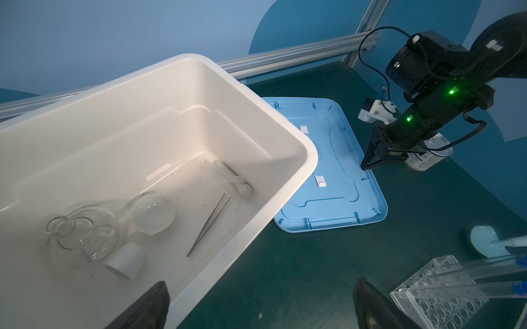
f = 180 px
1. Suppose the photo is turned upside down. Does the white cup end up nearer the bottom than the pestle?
no
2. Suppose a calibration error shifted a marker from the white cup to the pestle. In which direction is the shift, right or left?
right
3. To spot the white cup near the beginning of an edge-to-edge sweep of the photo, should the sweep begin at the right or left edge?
left
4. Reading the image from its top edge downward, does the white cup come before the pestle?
no
